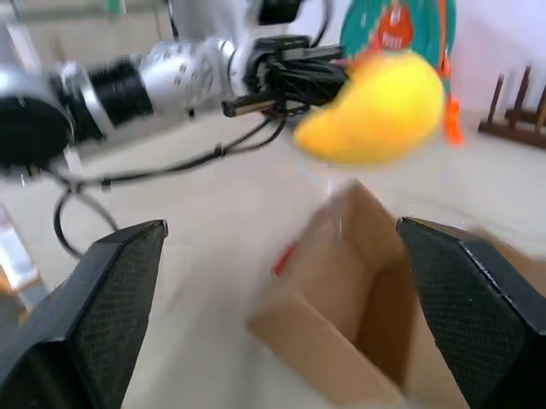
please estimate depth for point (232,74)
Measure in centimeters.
28.8 cm
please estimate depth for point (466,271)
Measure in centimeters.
6.9 cm
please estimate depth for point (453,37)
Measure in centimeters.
57.1 cm
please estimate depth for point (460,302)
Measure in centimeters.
7.0 cm
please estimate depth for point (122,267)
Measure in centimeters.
7.2 cm
